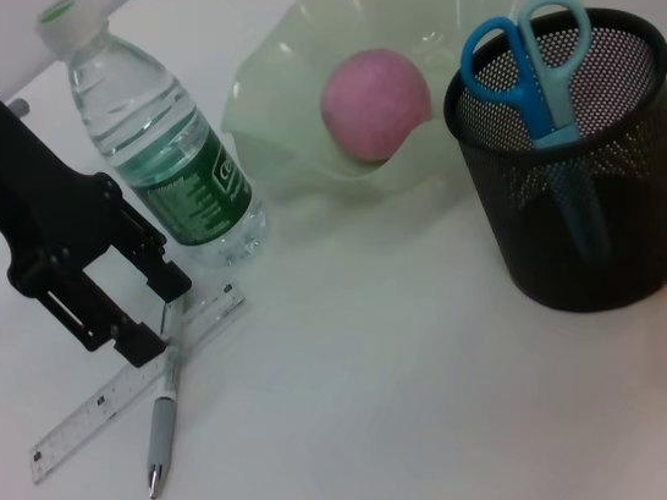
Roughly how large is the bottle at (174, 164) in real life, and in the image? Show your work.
Physical size ≈ 18.0 cm
Opposite edges: (56, 2), (242, 258)
Size in the image = √((242 - 56)² + (258 - 2)²) = 316 px
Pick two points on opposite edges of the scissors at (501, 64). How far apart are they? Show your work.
Physical size ≈ 4.4 cm
Opposite edges: (462, 60), (573, 73)
Size in the image = √((573 - 462)² + (73 - 60)²) = 112 px
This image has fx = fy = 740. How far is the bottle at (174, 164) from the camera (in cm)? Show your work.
Depth = focal length × physical size / size in the image = 740 × 18.0 / 316 = 42.2 cm
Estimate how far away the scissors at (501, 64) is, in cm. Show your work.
Depth = focal length × physical size / size in the image = 740 × 4.4 / 112 = 29.1 cm
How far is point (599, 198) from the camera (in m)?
0.282
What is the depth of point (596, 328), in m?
0.327
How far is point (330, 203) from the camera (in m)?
0.463
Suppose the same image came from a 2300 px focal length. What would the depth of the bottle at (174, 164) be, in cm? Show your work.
Depth = focal length × physical size / size in the image = 2300 × 18.0 / 316 = 131.0 cm
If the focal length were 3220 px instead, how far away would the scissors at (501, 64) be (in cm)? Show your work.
Depth = focal length × physical size / size in the image = 3220 × 4.4 / 112 = 126.5 cm
